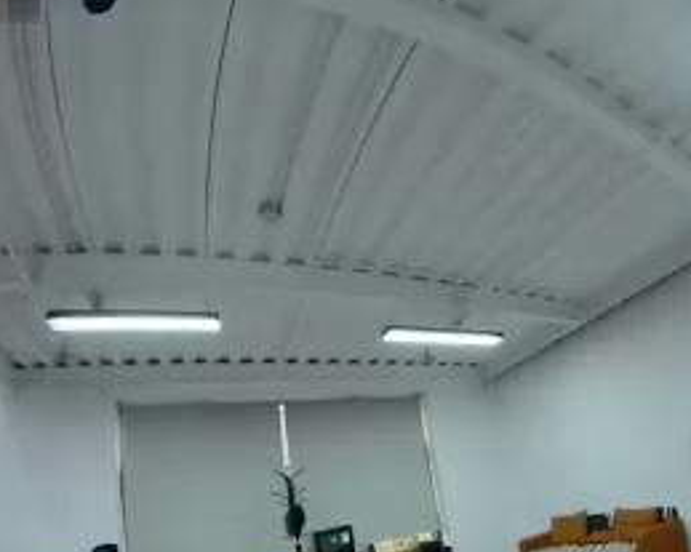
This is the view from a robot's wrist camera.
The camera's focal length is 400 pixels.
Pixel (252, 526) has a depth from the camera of 381 centimetres.
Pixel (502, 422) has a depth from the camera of 479 centimetres.
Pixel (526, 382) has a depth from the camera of 450 centimetres.
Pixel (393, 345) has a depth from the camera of 447 centimetres.
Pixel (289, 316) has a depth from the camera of 374 centimetres.
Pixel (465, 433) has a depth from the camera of 484 centimetres.
